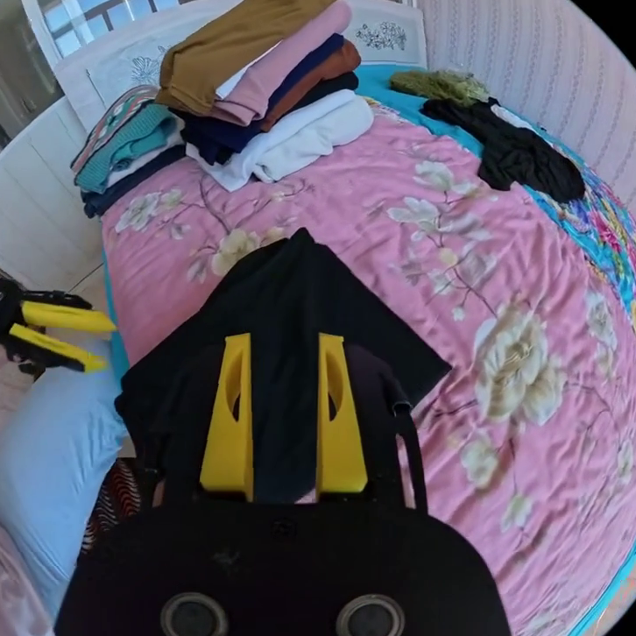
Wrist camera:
(1) between the surface at 166,378 and the surface at 273,187 which is further from camera
Solution: surface at 273,187
(2) How far is the surface at 161,357 from me, looking through this camera? Report lengths in centimeters. A rough figure will do. Just the number.
Solution: 26
(3) i need the depth for the surface at 452,323
Report lengths in centimeters. A rough figure will do. Just the number.
Solution: 30
(4) Which has the larger distance to the camera, the surface at 328,130 or the surface at 266,485?
Solution: surface at 328,130
